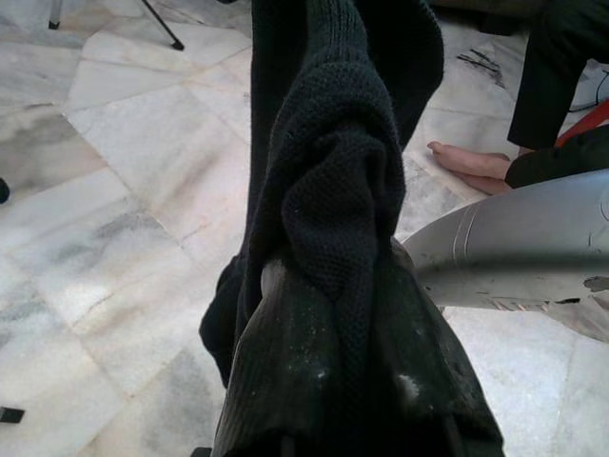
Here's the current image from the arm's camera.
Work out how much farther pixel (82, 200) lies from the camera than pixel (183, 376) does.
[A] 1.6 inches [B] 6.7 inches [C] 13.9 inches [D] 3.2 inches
[B]
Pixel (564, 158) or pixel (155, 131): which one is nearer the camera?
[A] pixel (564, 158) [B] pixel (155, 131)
[A]
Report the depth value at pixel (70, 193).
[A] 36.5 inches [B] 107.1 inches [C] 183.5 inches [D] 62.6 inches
[A]
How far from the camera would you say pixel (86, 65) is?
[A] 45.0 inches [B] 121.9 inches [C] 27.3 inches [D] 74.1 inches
[A]
